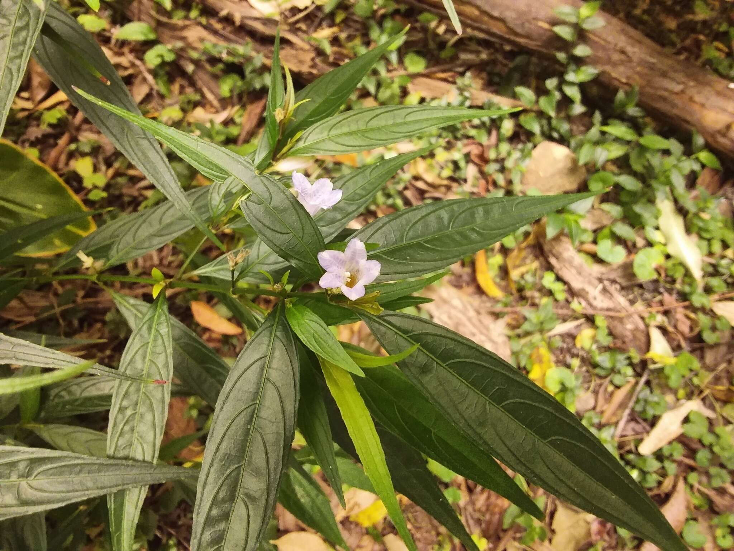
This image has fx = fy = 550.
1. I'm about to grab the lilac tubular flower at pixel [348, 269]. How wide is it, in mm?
Around 21 mm, I'd say.
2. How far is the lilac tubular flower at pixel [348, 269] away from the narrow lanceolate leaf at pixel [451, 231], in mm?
~49 mm
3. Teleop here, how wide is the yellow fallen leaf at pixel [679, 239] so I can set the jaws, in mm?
My estimate is 23 mm.
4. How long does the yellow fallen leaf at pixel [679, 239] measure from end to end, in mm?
Looks like 83 mm.
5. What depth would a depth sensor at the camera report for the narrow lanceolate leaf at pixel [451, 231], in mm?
Somewhere near 225 mm.
